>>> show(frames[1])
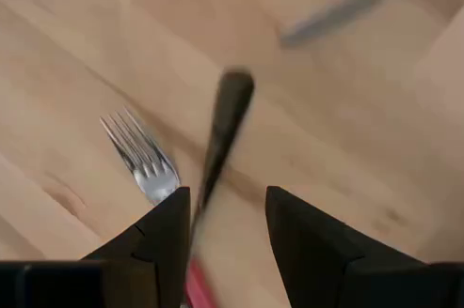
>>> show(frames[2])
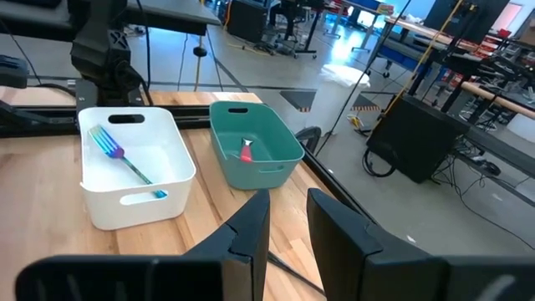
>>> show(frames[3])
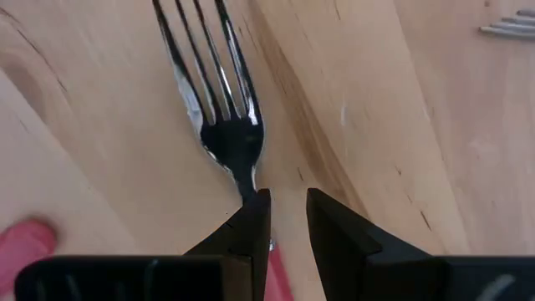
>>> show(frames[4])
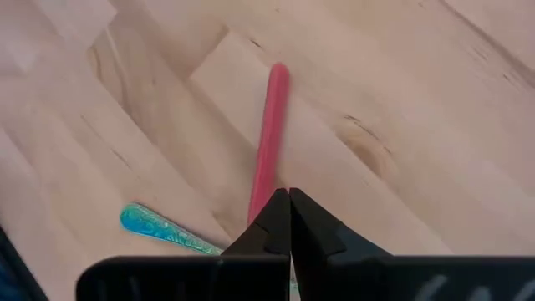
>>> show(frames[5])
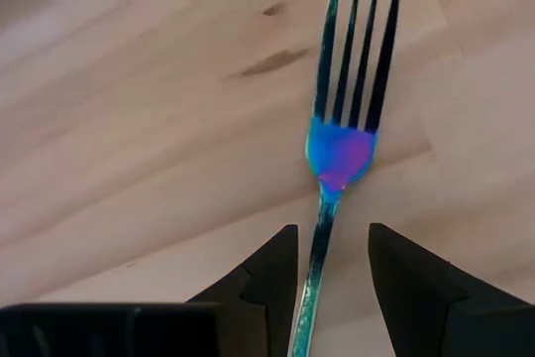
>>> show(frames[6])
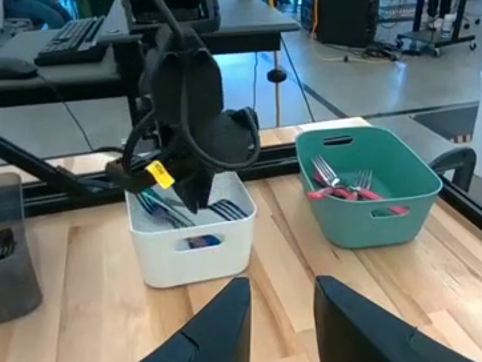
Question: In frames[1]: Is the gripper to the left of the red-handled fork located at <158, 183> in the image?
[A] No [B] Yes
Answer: A

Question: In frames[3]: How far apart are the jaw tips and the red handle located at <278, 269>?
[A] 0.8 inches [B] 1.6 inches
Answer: B

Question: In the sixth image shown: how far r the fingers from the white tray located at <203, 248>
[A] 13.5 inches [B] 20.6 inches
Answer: A

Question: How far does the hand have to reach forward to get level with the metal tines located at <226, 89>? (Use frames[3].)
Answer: 0.4 inches

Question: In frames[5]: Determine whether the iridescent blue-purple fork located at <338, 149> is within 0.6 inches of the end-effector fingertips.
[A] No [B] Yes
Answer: A

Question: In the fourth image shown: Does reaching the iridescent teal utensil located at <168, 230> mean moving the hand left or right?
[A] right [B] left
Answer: B

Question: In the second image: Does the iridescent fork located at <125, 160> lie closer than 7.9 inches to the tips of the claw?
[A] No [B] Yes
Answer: A

